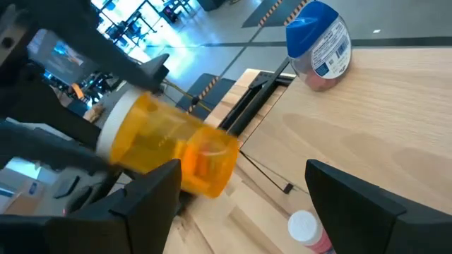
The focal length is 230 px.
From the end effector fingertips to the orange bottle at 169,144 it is 5 centimeters.
